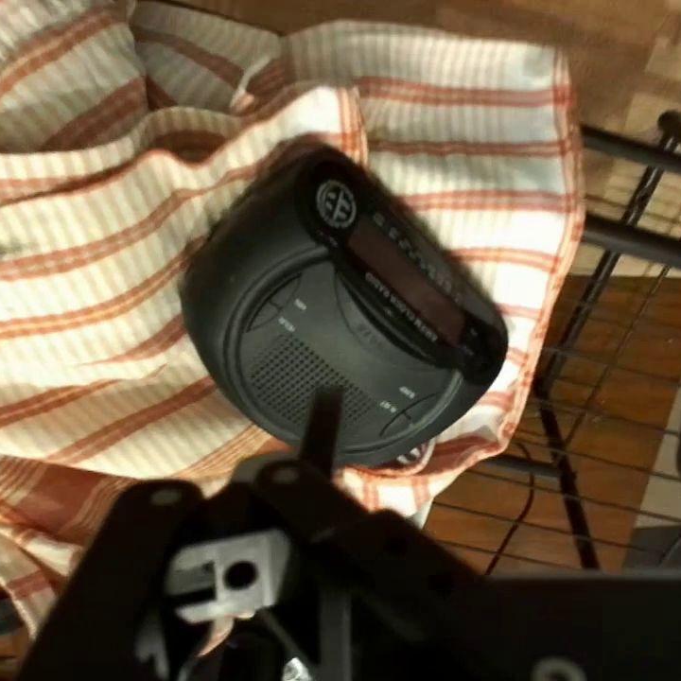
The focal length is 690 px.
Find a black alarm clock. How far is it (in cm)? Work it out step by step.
Location: (347, 312)
Edge pixels: (226, 212), (444, 430)
Span in pixels = sqrt((444 - 226)**2 + (430 - 212)**2) = 308 px
True span ~ 13.7 cm
Distance from the camera = focal length * true span / span in pixels = 690 * 13.7 / 308 = 30.7 cm
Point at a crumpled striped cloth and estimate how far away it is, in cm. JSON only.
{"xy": [7, 312], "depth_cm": 26.3}
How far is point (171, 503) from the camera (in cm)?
10.7
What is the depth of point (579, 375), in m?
0.750
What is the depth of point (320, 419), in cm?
14.0
